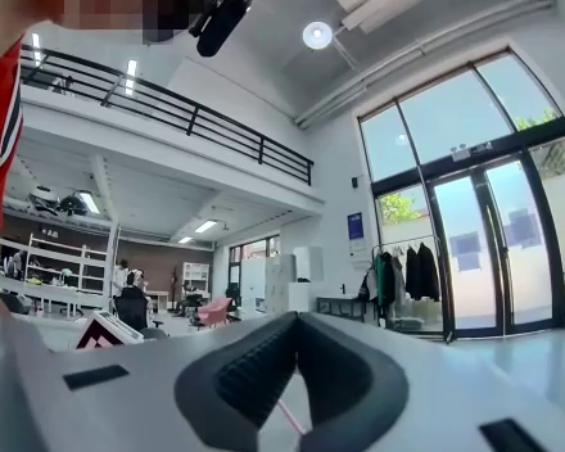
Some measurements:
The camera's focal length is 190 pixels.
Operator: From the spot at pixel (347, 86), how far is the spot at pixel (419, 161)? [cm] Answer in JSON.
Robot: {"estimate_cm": 206.3}
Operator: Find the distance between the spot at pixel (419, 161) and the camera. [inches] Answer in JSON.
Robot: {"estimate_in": 105.4}
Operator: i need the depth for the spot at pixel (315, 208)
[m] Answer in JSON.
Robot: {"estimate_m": 3.675}
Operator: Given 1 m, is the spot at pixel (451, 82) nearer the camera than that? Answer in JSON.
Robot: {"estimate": false}
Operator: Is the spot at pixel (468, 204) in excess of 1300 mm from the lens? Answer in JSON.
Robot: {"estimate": true}
